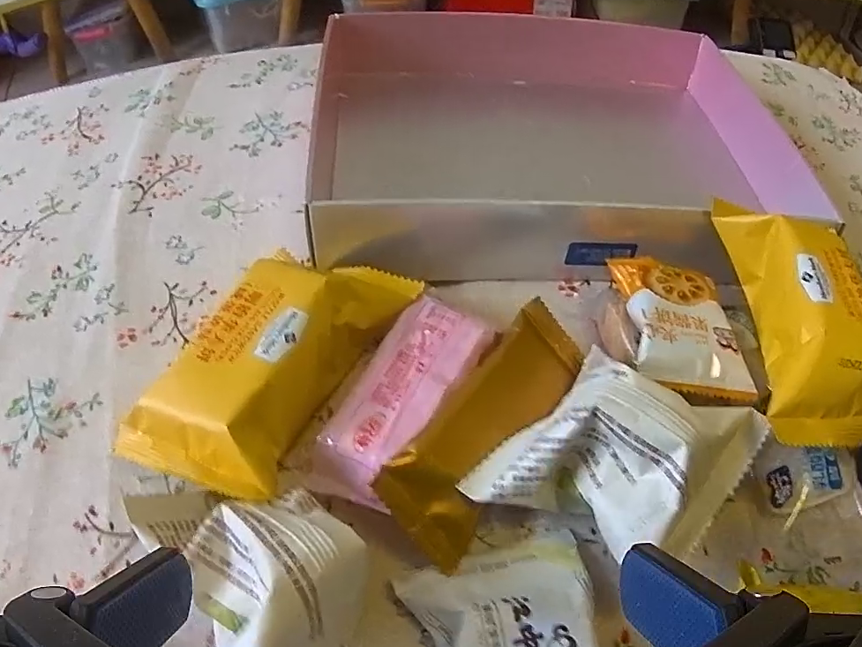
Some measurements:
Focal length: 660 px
**Question:** If I exchange the positions of the yellow packet near column 217, row 423 and the gold packet near column 526, row 375, which way does the yellow packet near column 217, row 423 travel in this photo, right or left?
**Answer:** right

**Question:** What sign is the yellow packet near column 217, row 423's horizontal offset from centre if rightward counts as positive, positive or negative?
**Answer:** negative

